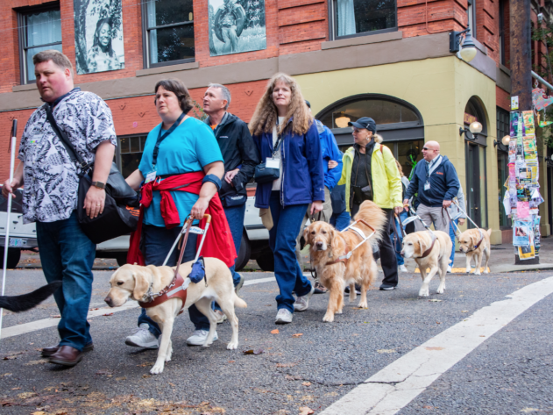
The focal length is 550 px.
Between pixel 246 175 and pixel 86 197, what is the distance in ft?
5.12

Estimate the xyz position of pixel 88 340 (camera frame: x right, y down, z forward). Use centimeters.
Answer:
(-136, 96, 394)

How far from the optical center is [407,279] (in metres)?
8.19

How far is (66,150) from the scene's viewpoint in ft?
11.9

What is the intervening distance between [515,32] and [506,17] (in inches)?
327

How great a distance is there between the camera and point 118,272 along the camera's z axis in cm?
336

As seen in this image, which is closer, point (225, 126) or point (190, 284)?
point (190, 284)

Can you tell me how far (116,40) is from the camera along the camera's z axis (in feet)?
51.6

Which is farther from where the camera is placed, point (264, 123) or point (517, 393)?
point (264, 123)

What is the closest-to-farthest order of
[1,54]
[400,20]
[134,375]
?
[134,375]
[400,20]
[1,54]

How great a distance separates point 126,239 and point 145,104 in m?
7.20

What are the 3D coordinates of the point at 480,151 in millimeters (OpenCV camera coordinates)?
(5662, -1555, 15193)

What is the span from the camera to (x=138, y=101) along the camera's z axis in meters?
15.5

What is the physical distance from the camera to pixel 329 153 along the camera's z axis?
5.87 meters

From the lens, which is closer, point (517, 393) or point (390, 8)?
point (517, 393)

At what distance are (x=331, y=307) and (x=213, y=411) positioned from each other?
7.52 feet

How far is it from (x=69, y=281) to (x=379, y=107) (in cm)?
1106

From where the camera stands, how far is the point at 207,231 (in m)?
4.05

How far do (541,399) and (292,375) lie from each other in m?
1.37

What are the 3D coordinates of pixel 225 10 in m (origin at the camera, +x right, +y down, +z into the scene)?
(-1.36, -5.27, 14.59)

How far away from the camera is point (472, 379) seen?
10.4ft

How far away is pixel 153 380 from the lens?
3335mm

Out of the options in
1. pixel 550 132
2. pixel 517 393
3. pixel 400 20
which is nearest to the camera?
pixel 517 393
